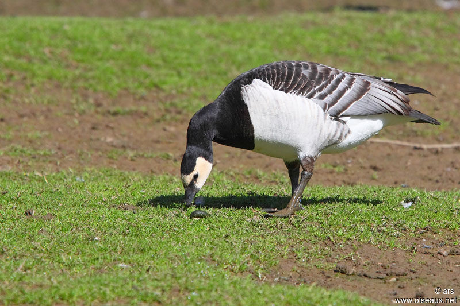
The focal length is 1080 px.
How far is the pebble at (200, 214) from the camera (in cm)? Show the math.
Opposite edges: (189, 214), (209, 214)
Real size ≈ 24.1 cm
Size in pixels = 209 - 189 = 20 px
Depth = focal length · real size / size in pixels = 1080 · 24.1 / 20 = 1301.4 cm
